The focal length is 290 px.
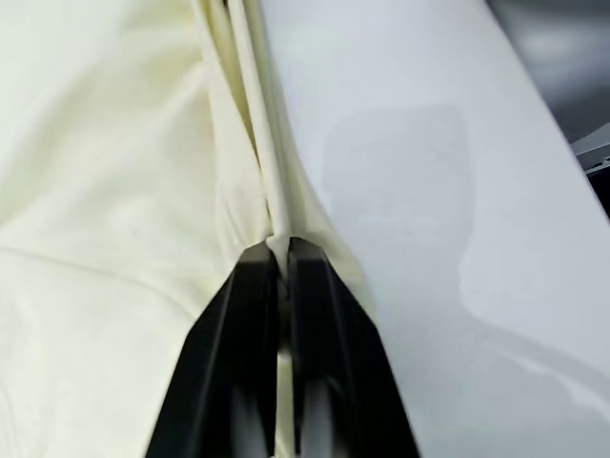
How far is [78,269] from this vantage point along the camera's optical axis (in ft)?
0.392

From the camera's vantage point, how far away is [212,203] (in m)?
0.105

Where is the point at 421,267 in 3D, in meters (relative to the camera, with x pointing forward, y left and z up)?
(0.094, -0.038, -0.008)

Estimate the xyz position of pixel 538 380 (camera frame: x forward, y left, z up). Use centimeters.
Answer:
(8.2, -6.7, -3.9)

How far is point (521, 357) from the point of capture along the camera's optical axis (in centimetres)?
8.4

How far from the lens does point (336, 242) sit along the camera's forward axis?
98 mm

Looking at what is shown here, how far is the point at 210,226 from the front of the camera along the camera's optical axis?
0.335ft

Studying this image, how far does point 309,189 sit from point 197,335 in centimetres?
6.0

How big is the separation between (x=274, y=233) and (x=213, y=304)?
0.109 feet

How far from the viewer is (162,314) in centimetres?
10.8

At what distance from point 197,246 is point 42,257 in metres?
0.081

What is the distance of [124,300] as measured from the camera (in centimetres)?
11.3

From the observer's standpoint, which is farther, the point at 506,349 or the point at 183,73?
the point at 183,73

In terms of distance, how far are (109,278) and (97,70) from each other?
92 mm

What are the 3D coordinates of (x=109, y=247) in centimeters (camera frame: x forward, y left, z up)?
(11.5, 7.7, -0.2)

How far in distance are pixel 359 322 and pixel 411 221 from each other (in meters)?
0.048

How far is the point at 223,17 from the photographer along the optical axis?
0.110m

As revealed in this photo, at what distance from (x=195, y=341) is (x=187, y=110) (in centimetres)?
9.1

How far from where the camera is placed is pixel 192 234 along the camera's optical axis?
0.103 m
